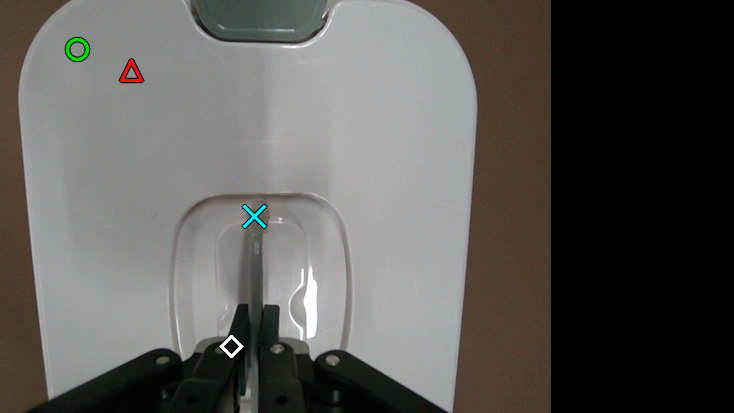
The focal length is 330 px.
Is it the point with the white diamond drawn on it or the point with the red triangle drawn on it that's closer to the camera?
the point with the white diamond drawn on it

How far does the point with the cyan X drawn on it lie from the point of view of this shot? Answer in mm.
189 mm

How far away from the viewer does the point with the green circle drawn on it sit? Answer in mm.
171 mm

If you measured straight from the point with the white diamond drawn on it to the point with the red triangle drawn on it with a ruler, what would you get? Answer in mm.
149 mm

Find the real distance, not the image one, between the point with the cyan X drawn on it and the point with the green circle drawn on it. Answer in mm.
126 mm

